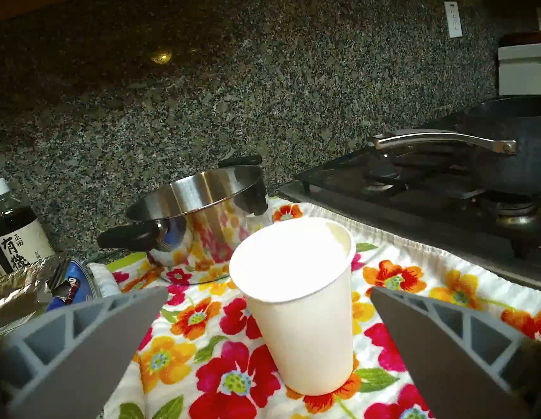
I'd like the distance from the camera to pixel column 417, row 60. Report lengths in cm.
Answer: about 82.4cm
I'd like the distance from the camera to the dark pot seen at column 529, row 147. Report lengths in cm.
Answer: about 30.3cm
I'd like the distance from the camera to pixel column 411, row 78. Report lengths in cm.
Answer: about 82.6cm
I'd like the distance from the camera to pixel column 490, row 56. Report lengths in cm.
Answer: about 98.4cm
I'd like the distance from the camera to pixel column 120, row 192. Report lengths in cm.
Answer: about 55.9cm
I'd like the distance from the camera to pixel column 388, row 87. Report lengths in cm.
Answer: about 79.6cm
